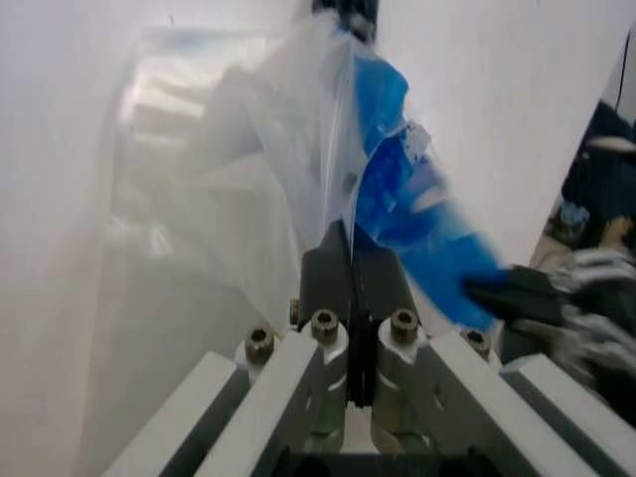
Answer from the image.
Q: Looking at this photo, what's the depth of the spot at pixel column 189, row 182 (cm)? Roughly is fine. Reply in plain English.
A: The spot at pixel column 189, row 182 sits 23 cm from the camera.
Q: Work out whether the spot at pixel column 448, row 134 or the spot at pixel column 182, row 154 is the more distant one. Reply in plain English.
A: Between the spot at pixel column 448, row 134 and the spot at pixel column 182, row 154, the one lying at greater depth is the spot at pixel column 448, row 134.
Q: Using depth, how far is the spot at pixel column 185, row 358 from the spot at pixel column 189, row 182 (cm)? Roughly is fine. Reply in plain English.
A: Measured in 3D, the distance from the spot at pixel column 185, row 358 to the spot at pixel column 189, row 182 is 11 cm.
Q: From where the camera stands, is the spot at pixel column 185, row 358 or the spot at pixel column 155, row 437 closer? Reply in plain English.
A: Of the two, the spot at pixel column 185, row 358 and the spot at pixel column 155, row 437, the one nearest the camera is the spot at pixel column 155, row 437.
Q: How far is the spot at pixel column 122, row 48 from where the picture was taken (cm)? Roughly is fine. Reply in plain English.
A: The image puts the spot at pixel column 122, row 48 at a depth of 21 cm.
